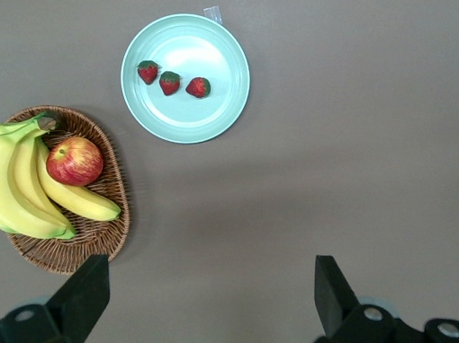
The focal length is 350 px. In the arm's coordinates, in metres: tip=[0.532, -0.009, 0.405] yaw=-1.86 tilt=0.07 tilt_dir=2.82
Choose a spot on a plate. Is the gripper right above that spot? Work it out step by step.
Plate: pixel (214, 123)
Going straight down, the gripper lands at: (229, 130)
Gap right in the image ≈ -0.023 m
Gap up in the image ≈ 0.013 m
Image right, in the arm's axes = (cos(yaw), sin(yaw)) = (cos(-1.86), sin(-1.86)) = (-0.285, -0.958)
Image up, in the arm's axes = (-sin(yaw), cos(yaw)) = (0.958, -0.285)
Move = gap right × image right + gap up × image up = -0.023 × (-0.285, -0.958) + 0.013 × (0.958, -0.285) = (0.019, 0.018) m
New position = tip + move = (0.532, -0.009) + (0.019, 0.018) = (0.551, 0.009) m
Length of the move = √(0.019² + 0.018²) = 0.026 m
Lined up (within 0.02 m)? 0.026 ≥ 0.02, so no
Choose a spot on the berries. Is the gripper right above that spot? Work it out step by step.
Berries: pixel (170, 81)
Going straight down, the gripper lands at: (229, 130)
Gap right in the image ≈ -0.087 m
Gap up in the image ≈ 0.082 m
Image right, in the arm's axes = (cos(yaw), sin(yaw)) = (cos(-1.86), sin(-1.86)) = (-0.285, -0.958)
Image up, in the arm's axes = (-sin(yaw), cos(yaw)) = (0.958, -0.285)
Move = gap right × image right + gap up × image up = -0.087 × (-0.285, -0.958) + 0.082 × (0.958, -0.285) = (0.103, 0.060) m
New position = tip + move = (0.532, -0.009) + (0.103, 0.060) = (0.635, 0.051) m
Length of the move = √(0.103² + 0.060²) = 0.119 m
Lined up (within 0.02 m)? 0.119 ≥ 0.02, so no
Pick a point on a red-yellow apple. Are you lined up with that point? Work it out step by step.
Red-yellow apple: pixel (74, 162)
Going straight down, the gripper lands at: (229, 130)
Gap right in the image ≈ -0.226 m
Gap up in the image ≈ -0.031 m
Image right, in the arm's axes = (cos(yaw), sin(yaw)) = (cos(-1.86), sin(-1.86)) = (-0.285, -0.958)
Image up, in the arm's axes = (-sin(yaw), cos(yaw)) = (0.958, -0.285)
Move = gap right × image right + gap up × image up = -0.226 × (-0.285, -0.958) + (-0.031) × (0.958, -0.285) = (0.035, 0.225) m
New position = tip + move = (0.532, -0.009) + (0.035, 0.225) = (0.567, 0.216) m
Length of the move = √(0.035² + 0.225²) = 0.228 m
Lined up (within 0.02 m)? 0.228 ≥ 0.02, so no
